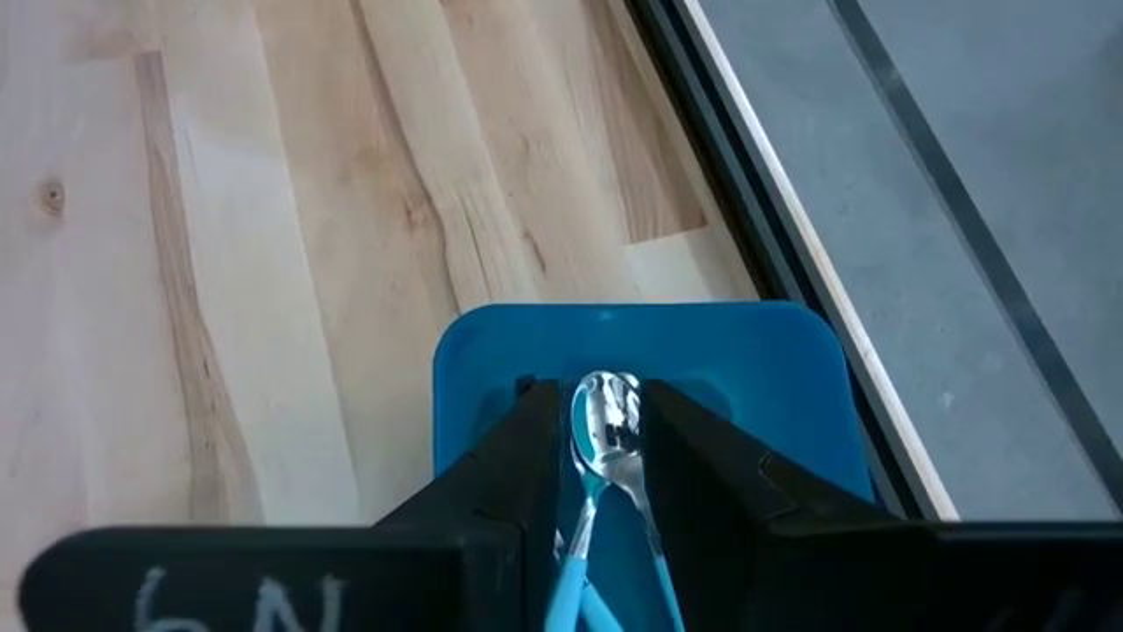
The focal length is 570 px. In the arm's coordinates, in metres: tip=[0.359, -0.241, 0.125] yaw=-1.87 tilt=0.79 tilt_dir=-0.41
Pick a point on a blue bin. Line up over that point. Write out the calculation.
Blue bin: pixel (771, 380)
Spot straight below the gripper: (549, 488)
Error right in the image ≈ 0.069 m
Error up in the image ≈ 0.030 m
Image right, in the arm's axes = (cos(yaw), sin(yaw)) = (cos(-1.87), sin(-1.87)) = (-0.295, -0.956)
Image up, in the arm's axes = (-sin(yaw), cos(yaw)) = (0.956, -0.295)
Move = error right × image right + error up × image up = 0.069 × (-0.295, -0.956) + 0.030 × (0.956, -0.295) = (0.008, -0.075) m
New position = tip + move = (0.359, -0.241) + (0.008, -0.075) = (0.367, -0.316) m
Distance to move = √(0.008² + (-0.075)²) = 0.075 m
Lined up already (within 0.02 m)? 0.075 ≥ 0.02, so no
